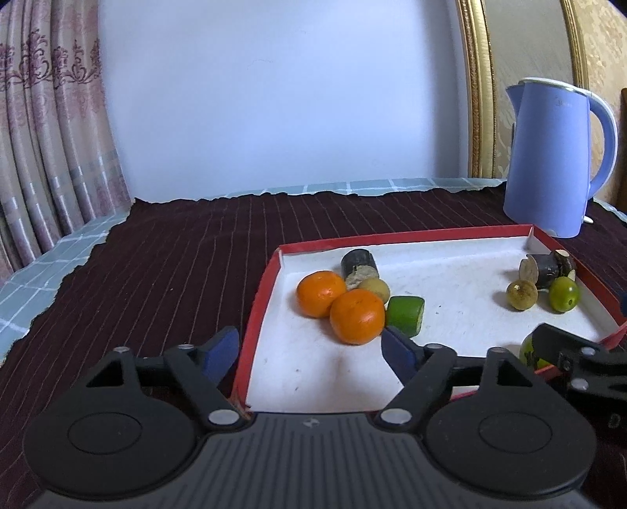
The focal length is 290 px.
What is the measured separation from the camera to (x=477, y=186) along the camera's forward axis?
20.78 inches

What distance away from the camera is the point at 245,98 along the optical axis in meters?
0.764

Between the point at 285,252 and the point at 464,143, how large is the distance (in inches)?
25.21

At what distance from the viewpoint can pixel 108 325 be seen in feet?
0.861

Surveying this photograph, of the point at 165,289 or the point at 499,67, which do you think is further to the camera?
the point at 499,67

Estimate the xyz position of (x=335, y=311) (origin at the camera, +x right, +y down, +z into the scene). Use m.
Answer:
(0.018, 0.038, 0.216)

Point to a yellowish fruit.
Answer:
(374,287)

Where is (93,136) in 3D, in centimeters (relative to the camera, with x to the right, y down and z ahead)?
(-84.6, -48.1, 83.0)

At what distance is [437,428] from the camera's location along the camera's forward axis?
0.172ft

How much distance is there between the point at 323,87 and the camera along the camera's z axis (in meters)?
0.715

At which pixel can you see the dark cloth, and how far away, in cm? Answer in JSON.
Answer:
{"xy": [176, 266], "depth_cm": 36.0}

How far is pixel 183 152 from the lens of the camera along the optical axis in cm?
88.3

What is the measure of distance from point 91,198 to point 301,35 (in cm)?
92.3

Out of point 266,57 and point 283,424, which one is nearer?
point 283,424

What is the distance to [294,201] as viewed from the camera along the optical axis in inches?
20.59

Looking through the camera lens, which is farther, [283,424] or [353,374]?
[353,374]

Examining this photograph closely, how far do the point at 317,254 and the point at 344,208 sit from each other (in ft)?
0.596

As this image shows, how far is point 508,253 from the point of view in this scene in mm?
294

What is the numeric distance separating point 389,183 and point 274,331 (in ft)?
1.481
